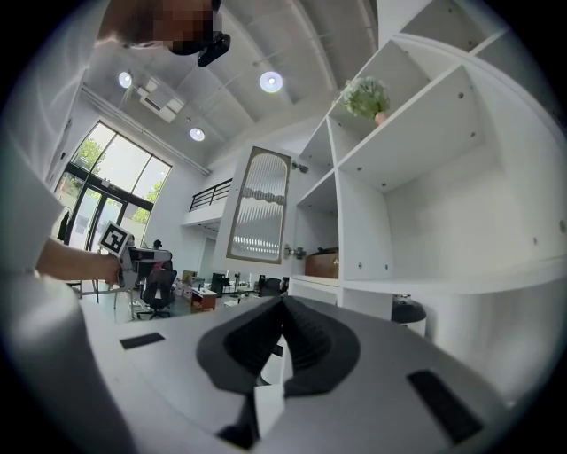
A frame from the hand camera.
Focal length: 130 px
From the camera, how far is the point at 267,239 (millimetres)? 518 mm
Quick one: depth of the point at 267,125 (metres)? 3.477 m
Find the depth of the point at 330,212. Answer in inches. 24.9 in
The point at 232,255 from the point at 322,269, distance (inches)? 12.4 in
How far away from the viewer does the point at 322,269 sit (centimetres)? 40.4 cm
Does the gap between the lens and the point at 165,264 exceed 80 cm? Yes
